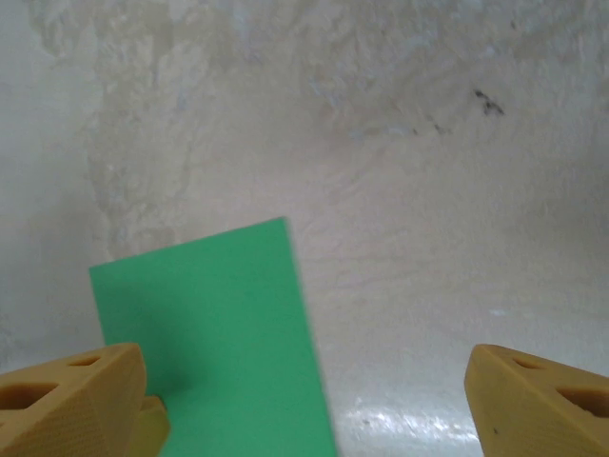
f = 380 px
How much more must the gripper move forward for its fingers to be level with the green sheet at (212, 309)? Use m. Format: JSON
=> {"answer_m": 0.101}
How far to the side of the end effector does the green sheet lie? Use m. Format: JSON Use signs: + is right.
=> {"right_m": -0.053}
